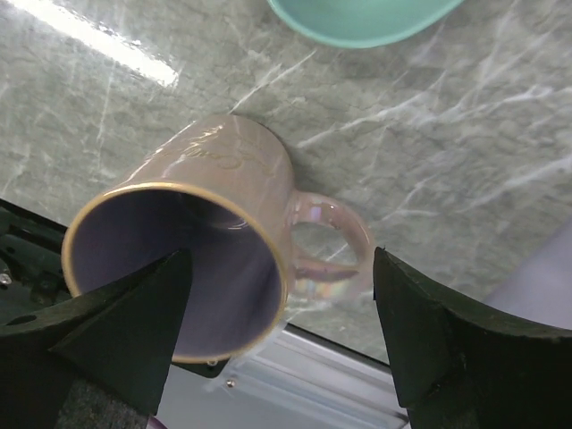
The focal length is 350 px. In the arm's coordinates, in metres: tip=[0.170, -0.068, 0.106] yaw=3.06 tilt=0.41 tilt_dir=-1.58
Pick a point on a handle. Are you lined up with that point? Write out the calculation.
Handle: at (320, 279)
Going straight down, the gripper lands at: (280, 256)
Error right in the picture ~ 0.018 m
Error up in the picture ~ -0.012 m
Picture right, in the arm's axes = (cos(yaw), sin(yaw)) = (cos(3.06), sin(3.06)) = (-0.997, 0.082)
Picture up, in the arm's axes = (-sin(yaw), cos(yaw)) = (-0.082, -0.997)
Move = error right * picture right + error up * picture up = 0.018 * (-0.997, 0.082) + (-0.012) * (-0.082, -0.997) = (-0.017, 0.013) m
New position = tip + move = (0.170, -0.068) + (-0.017, 0.013) = (0.153, -0.055) m
Distance to move = sqrt((-0.017)**2 + 0.013**2) = 0.021 m
Lined up (within 0.02 m)? 0.021 >= 0.02, so no
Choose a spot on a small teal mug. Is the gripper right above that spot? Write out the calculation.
Small teal mug: at (336, 22)
Going straight down, the gripper lands at: (280, 256)
Error right in the picture ~ 0.023 m
Error up in the picture ~ 0.088 m
Picture right, in the arm's axes = (cos(yaw), sin(yaw)) = (cos(3.06), sin(3.06)) = (-0.997, 0.082)
Picture up, in the arm's axes = (-sin(yaw), cos(yaw)) = (-0.082, -0.997)
Move = error right * picture right + error up * picture up = 0.023 * (-0.997, 0.082) + 0.088 * (-0.082, -0.997) = (-0.030, -0.086) m
New position = tip + move = (0.170, -0.068) + (-0.030, -0.086) = (0.140, -0.154) m
Distance to move = sqrt((-0.030)**2 + (-0.086)**2) = 0.091 m
Lined up (within 0.02 m)? 0.091 >= 0.02, so no
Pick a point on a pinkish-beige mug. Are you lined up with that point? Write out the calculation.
Pinkish-beige mug: at (213, 194)
Going straight down, the gripper lands at: (280, 256)
Error right in the picture ~ -0.021 m
Error up in the picture ~ 0.035 m
Picture right, in the arm's axes = (cos(yaw), sin(yaw)) = (cos(3.06), sin(3.06)) = (-0.997, 0.082)
Picture up, in the arm's axes = (-sin(yaw), cos(yaw)) = (-0.082, -0.997)
Move = error right * picture right + error up * picture up = -0.021 * (-0.997, 0.082) + 0.035 * (-0.082, -0.997) = (0.018, -0.037) m
New position = tip + move = (0.170, -0.068) + (0.018, -0.037) = (0.188, -0.105) m
Distance to move = sqrt(0.018**2 + (-0.037)**2) = 0.041 m
Lined up (within 0.02 m)? 0.041 >= 0.02, so no
